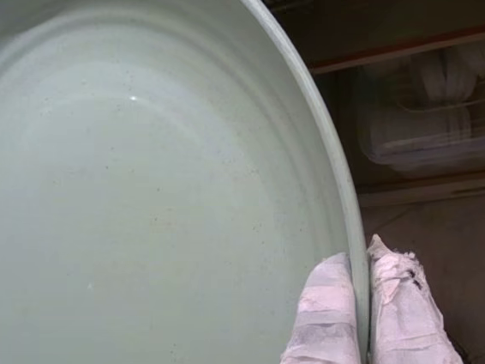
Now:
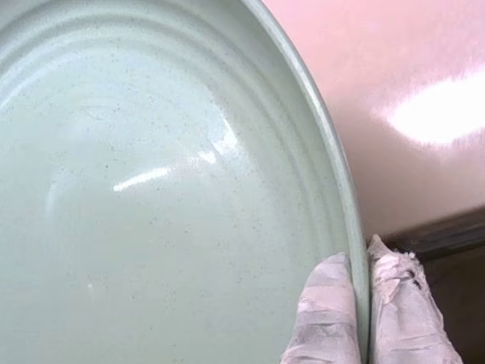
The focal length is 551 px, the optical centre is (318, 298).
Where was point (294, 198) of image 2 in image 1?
moved
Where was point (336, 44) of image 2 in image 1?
out of view
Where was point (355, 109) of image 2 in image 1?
out of view
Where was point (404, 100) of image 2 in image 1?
out of view
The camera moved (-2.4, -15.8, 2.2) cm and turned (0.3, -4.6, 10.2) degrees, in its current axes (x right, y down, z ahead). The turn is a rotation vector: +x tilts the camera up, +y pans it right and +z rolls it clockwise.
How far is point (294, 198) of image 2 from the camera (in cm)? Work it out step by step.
In image 1: it moved, so can't triangulate
Depth ≈ 15.8 cm
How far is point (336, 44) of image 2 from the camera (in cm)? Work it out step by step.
In image 1: out of view, so can't triangulate
Depth ≈ 22.4 cm
